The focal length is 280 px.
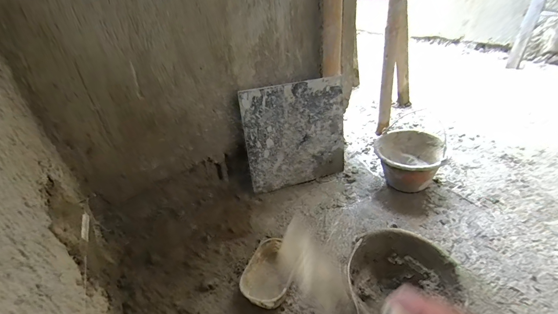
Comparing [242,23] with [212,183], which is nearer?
[242,23]

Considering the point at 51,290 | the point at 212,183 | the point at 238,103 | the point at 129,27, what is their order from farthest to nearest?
the point at 212,183, the point at 238,103, the point at 129,27, the point at 51,290

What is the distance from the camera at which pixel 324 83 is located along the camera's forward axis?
3.389 ft

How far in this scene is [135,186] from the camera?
36.86 inches

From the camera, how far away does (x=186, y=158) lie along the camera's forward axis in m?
0.984

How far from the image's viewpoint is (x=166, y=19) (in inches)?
30.68

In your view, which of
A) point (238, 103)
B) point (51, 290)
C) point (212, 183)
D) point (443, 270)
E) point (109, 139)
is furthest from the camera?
point (212, 183)

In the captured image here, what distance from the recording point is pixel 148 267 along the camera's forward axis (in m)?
0.855

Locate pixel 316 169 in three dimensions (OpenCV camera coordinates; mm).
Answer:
(154, 53, 1159)

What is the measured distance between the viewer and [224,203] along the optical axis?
41.69 inches

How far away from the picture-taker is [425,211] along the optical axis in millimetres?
975

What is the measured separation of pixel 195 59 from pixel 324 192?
25.85 inches

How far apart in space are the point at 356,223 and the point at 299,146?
352mm

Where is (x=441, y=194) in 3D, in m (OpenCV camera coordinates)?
(0.604, 0.139, 1.049)

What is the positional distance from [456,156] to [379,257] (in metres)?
0.770

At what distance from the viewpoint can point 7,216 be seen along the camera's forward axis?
39.9 cm

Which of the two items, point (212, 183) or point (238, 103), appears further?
point (212, 183)

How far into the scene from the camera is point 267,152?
3.448ft

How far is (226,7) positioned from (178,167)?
53.8cm

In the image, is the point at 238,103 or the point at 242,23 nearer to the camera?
the point at 242,23

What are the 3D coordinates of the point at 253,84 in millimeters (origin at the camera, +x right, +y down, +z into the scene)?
(-91, -255, 997)

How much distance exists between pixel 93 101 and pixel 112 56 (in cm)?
13.4

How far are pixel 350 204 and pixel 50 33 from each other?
39.16 inches
